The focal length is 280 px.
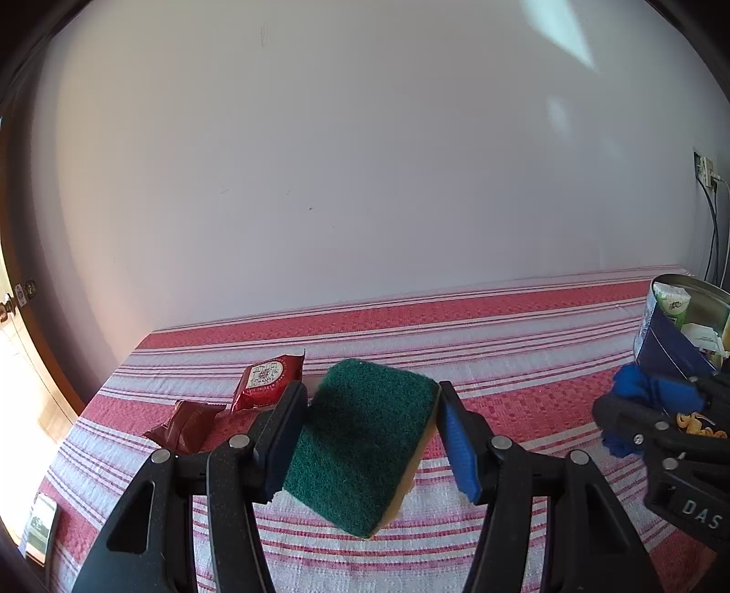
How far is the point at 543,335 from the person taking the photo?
0.270m

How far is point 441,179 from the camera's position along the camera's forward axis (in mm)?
316

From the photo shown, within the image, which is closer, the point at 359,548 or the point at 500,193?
the point at 359,548

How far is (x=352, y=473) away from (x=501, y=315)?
0.960 ft

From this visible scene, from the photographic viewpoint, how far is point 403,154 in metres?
0.303

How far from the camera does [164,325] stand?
43.7 cm

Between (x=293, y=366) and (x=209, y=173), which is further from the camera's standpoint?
(x=209, y=173)

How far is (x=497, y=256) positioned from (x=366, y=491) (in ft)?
1.208

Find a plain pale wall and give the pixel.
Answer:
(365, 159)

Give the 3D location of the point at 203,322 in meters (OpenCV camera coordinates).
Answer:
(-0.281, 0.016, 0.431)

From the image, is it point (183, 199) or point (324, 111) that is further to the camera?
point (183, 199)

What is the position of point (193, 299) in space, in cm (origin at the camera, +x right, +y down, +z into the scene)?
(-28.9, -2.3, 40.8)

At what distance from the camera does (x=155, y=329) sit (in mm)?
442

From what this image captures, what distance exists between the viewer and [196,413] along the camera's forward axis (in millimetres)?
205

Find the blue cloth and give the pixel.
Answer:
[639,392]

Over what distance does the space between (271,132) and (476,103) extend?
10.23 inches

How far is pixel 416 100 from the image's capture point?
0.265 metres

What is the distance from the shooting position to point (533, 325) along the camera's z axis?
0.290 meters

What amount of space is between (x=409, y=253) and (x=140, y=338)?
1.835 feet
